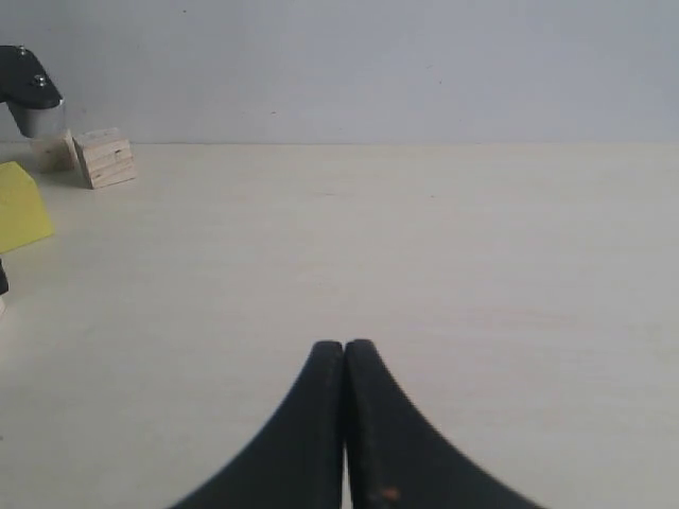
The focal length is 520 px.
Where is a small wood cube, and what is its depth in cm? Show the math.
Location: (104, 153)
Opposite edges: (98, 131), (111, 183)
Size in pixels = √((111 - 98)² + (183 - 131)²) = 54 px
Actual size ≈ 6.1 cm
Distance from the camera = focal length × actual size / size in pixels = 520 × 6.1 / 54 = 58.7 cm
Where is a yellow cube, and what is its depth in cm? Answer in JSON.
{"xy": [24, 220], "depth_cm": 48.7}
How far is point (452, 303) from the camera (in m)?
0.412
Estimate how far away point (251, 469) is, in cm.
6.9
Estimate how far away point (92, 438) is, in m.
0.315
